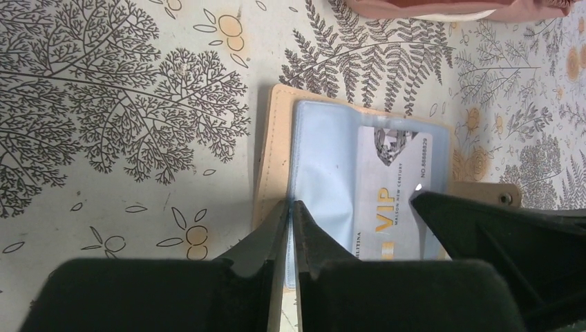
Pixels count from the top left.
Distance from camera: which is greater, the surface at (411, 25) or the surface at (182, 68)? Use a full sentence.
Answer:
Between the surface at (182, 68) and the surface at (411, 25), the one that lies farther from the camera is the surface at (411, 25).
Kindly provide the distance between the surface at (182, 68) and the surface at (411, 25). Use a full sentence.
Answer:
The 3D distance between the surface at (182, 68) and the surface at (411, 25) comes to 0.157 m.
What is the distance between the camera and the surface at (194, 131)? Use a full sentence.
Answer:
The camera is separated from the surface at (194, 131) by 0.129 m.
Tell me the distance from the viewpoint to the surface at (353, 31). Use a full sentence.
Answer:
The camera is separated from the surface at (353, 31) by 0.173 m.
